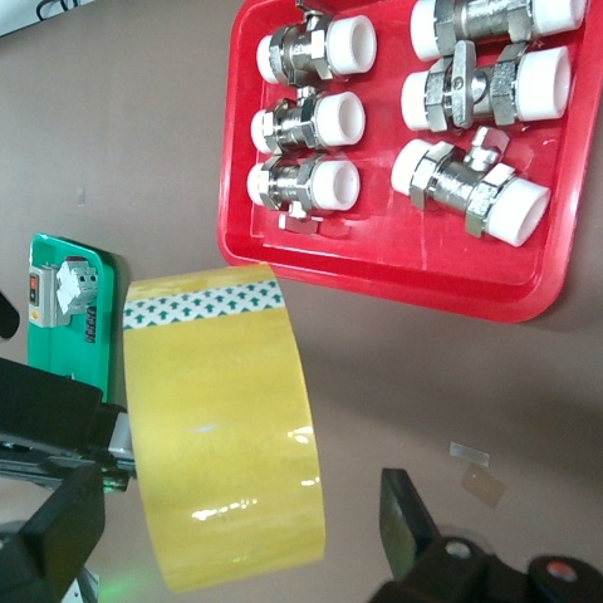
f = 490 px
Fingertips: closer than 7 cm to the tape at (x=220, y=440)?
Yes
